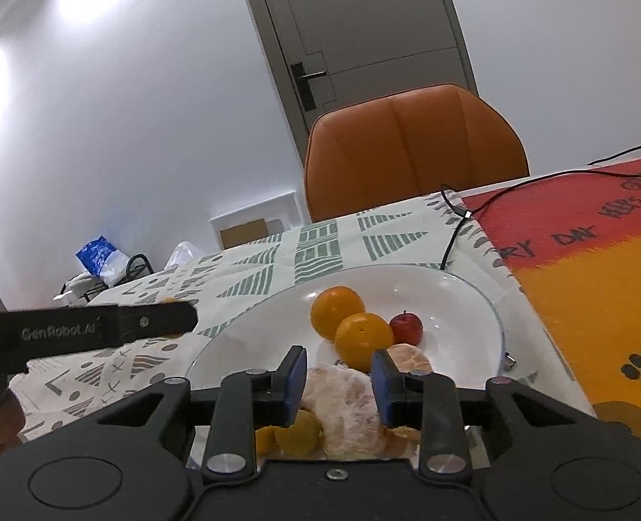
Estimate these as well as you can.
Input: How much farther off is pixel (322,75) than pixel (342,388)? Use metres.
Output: 1.34
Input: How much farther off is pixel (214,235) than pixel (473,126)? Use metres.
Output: 1.17
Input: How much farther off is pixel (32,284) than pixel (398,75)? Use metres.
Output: 0.59
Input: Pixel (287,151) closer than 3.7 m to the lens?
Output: Yep.
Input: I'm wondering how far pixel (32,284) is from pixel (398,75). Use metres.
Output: 2.70
